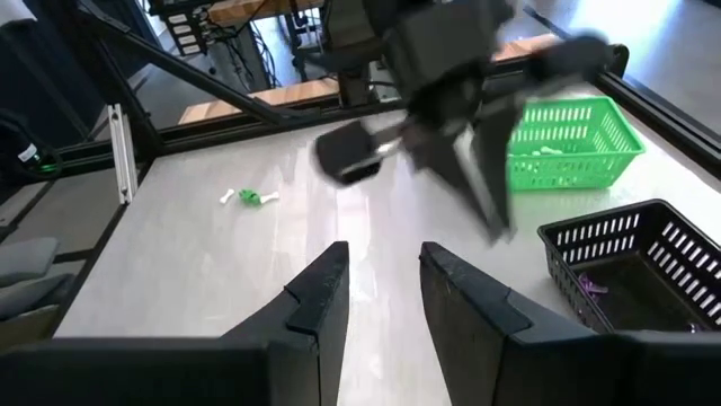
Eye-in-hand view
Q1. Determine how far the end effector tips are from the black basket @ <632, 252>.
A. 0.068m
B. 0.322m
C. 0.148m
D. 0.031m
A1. B

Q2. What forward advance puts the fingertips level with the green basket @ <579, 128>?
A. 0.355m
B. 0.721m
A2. A

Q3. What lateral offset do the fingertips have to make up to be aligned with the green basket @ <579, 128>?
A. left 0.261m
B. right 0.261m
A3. B

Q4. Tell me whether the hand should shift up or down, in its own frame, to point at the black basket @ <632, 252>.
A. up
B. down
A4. B

